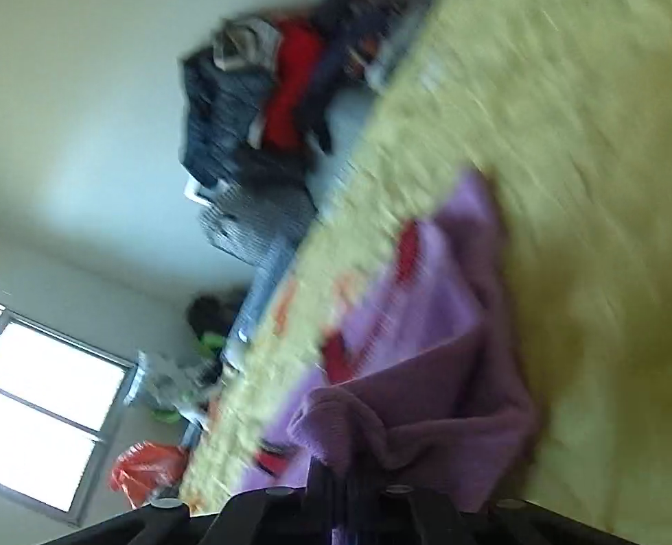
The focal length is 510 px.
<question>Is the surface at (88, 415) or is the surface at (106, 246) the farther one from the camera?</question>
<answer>For the surface at (88, 415) versus the surface at (106, 246), the deeper object is the surface at (106, 246).</answer>
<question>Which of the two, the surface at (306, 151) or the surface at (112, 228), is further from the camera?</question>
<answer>Of the surface at (306, 151) and the surface at (112, 228), the one with the larger depth is the surface at (112, 228).</answer>
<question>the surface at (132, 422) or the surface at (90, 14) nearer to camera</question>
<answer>Of the surface at (132, 422) and the surface at (90, 14), the lower depth value goes to the surface at (90, 14).</answer>
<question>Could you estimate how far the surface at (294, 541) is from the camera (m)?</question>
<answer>From the viewpoint of this photo, the surface at (294, 541) is 0.08 m away.</answer>
